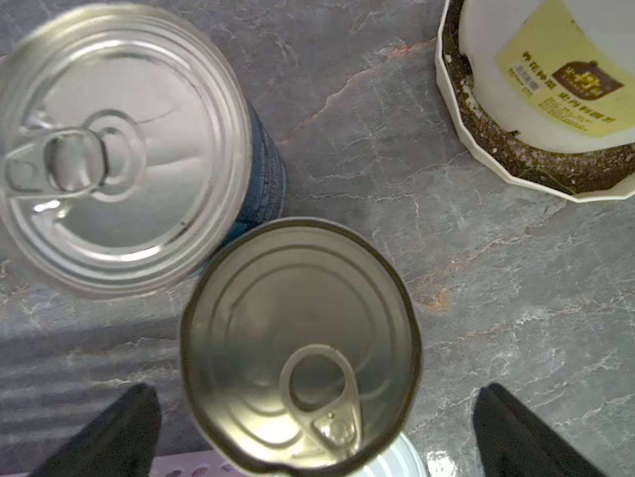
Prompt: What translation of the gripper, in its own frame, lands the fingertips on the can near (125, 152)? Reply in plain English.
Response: Approximately 0.059 m left, 0.057 m up and 0.039 m forward.

